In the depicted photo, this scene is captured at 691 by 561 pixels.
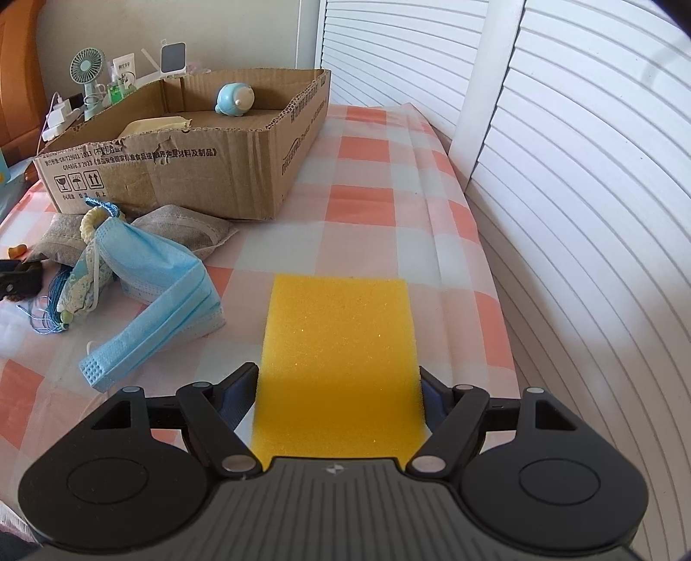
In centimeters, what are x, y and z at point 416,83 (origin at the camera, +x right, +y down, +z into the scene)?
(13.2, -34.8, 43.3)

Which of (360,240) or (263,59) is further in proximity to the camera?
(263,59)

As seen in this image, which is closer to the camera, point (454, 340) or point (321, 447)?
point (321, 447)

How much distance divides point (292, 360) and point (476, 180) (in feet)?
1.047

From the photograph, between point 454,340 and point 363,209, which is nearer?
point 454,340

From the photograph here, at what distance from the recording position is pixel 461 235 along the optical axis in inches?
9.52

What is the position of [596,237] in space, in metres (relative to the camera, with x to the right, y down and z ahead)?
(0.220, -0.049, 0.203)

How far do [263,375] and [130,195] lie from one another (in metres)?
0.196

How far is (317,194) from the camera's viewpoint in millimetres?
262

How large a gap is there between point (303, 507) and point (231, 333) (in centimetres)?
13.8

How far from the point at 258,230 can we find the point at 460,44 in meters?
0.374

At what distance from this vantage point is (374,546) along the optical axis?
0.130ft

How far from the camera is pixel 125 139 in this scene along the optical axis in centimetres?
17.2

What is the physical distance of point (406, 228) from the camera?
0.240 m

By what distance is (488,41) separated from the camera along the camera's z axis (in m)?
0.232

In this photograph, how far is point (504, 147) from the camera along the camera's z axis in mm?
279

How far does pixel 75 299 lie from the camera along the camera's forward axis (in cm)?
14.8
